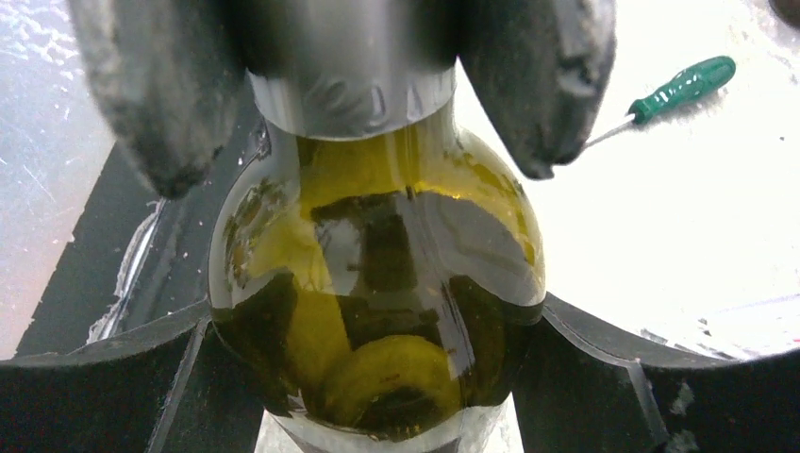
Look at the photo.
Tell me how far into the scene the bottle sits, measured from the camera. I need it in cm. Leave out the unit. 6.9
